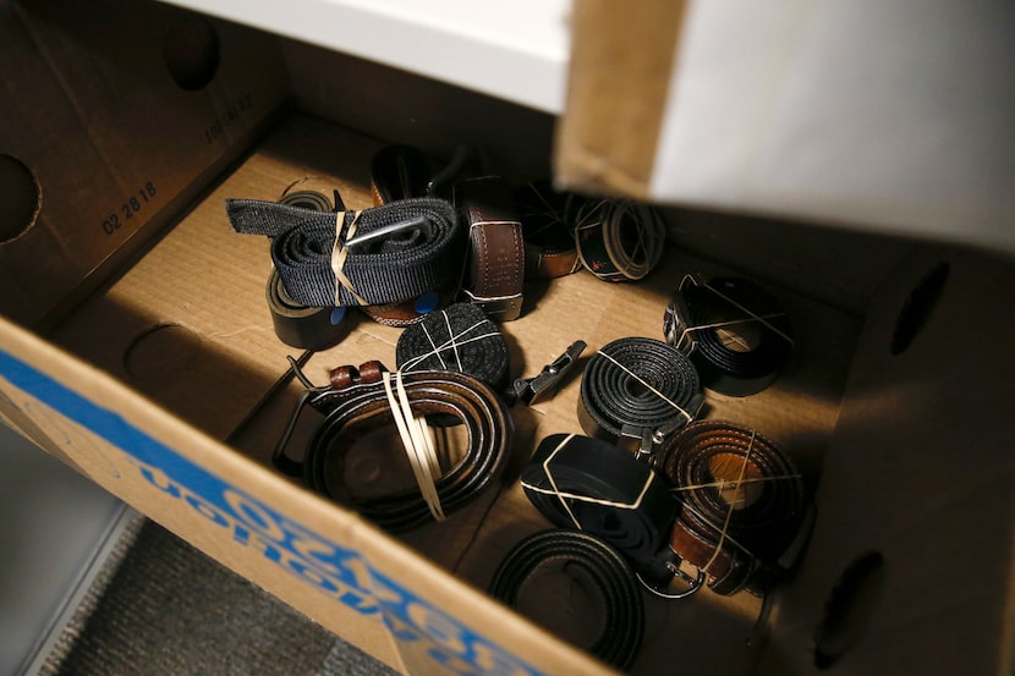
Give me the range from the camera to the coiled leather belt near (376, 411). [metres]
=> ~0.491 metres
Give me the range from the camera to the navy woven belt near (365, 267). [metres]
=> ~0.495 metres
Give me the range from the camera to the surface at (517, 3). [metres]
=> ~0.287 metres
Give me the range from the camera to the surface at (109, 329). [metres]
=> ~0.553 metres
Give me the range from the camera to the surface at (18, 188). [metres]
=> ~0.498 metres
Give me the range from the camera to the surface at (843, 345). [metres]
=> ~0.545 metres
